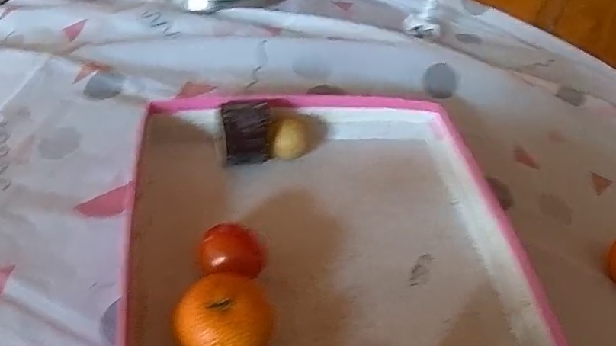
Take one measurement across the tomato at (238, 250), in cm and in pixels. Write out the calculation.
Actual size ≈ 3.0 cm
Edge pixels: (198, 247), (264, 252)
Size in pixels = √((264 − 198)² + (252 − 247)²) = 66 px
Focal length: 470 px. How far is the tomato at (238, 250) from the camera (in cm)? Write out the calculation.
Depth = focal length × actual size ÷ size in pixels = 470 × 3.0 ÷ 66 = 21.4 cm
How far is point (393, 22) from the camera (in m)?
0.435
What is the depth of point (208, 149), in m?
0.274
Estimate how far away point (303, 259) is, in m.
0.235
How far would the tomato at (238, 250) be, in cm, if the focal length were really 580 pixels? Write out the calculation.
Depth = focal length × actual size ÷ size in pixels = 580 × 3.0 ÷ 66 = 26.4 cm
